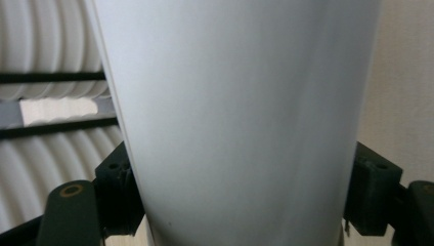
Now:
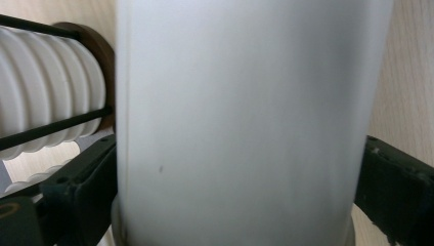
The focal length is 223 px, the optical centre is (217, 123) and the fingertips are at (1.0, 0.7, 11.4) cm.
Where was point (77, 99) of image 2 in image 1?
[89, 56]
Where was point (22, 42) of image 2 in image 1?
out of view
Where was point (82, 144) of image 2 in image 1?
[101, 105]
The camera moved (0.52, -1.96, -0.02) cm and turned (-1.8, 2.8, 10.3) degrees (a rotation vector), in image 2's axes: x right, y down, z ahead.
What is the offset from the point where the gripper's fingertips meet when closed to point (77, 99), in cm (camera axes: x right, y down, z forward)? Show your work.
Same point in image 1: (89, 56)
Lens distortion: small
Without the rotation = (89, 56) rotated by (1.8, -2.8, -10.3) degrees = (62, 72)
Disparity in y = 72 - 99 = -27 px
Pixels from centre = 72 - 123 = -51 px
Depth = (focal length * move down - pixels from centre * move ahead) / disparity = (223 * (-1.96) - (-51) * (-0.02)) / (-27) = (-437.08 - 1.02) / (-27) = -438.1 / (-27) = 16.2 cm
Right of the camera = (x - centre x) * depth / focal length = (77 - 217) * 16.2 / 223 = -10.2 cm
Down from the camera = (y - centre y) * depth / focal length = (99 - 123) * 16.2 / 223 = -1.7 cm
Offset = (right, down, depth) - fingertips = (-10.2, -1.7, 16.2) - (1.0, 0.7, 11.4) = (-11.2, -2.4, 4.8) cm
Between the fingers? no
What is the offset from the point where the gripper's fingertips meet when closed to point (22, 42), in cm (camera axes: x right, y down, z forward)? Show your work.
Same point in image 1: out of view, so can't triangulate
Estimated depth ~ 13.5 cm
Right of the camera = (x - centre x) * depth / focal length = (22 - 217) * 13.5 / 223 = -11.8 cm
Down from the camera = (y - centre y) * depth / focal length = (42 - 123) * 13.5 / 223 = -4.9 cm
Offset = (right, down, depth) - fingertips = (-11.8, -4.9, 13.5) - (1.0, 0.7, 11.4) = (-12.8, -5.6, 2.1) cm
Between the fingers? no
